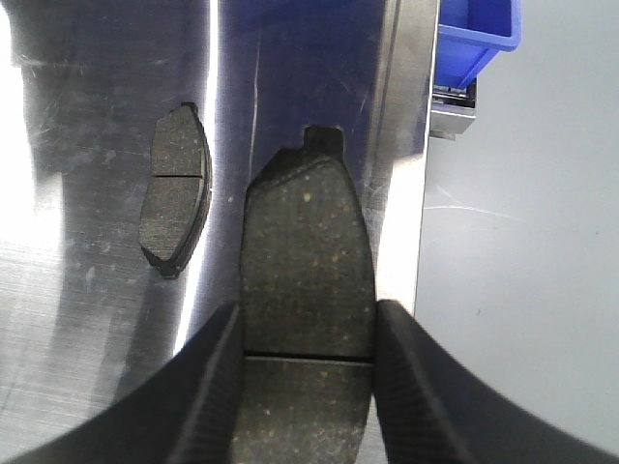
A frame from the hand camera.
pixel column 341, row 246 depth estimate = 0.125 meters
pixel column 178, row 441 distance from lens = 0.063 meters
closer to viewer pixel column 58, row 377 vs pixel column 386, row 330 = pixel column 386, row 330
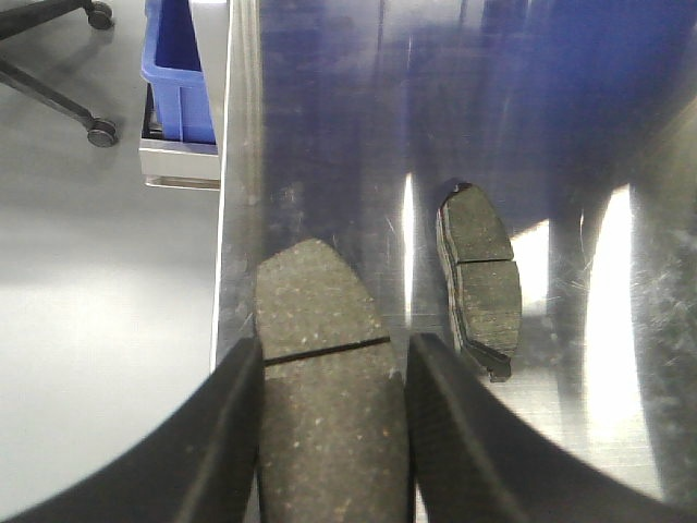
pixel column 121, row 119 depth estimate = 1.275 meters
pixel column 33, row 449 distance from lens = 0.971 meters
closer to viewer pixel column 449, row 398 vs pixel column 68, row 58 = pixel column 449, row 398
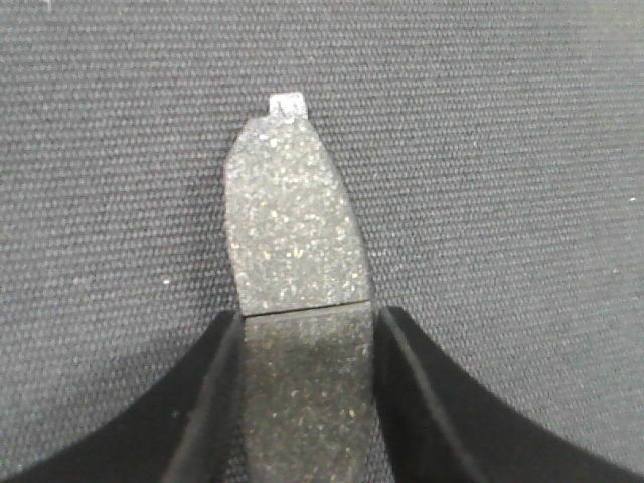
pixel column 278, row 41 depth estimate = 0.140 meters
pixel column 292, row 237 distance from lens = 0.115 meters
